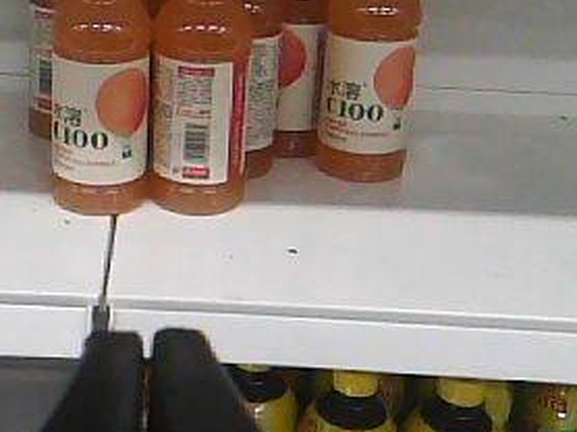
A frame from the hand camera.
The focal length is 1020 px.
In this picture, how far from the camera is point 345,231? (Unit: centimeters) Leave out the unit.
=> 66.6
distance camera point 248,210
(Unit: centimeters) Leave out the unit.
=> 68.0
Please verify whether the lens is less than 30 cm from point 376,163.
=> no
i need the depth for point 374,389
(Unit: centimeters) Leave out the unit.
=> 69.2
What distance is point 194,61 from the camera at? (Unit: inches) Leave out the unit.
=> 24.4
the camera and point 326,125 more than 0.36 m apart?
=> yes
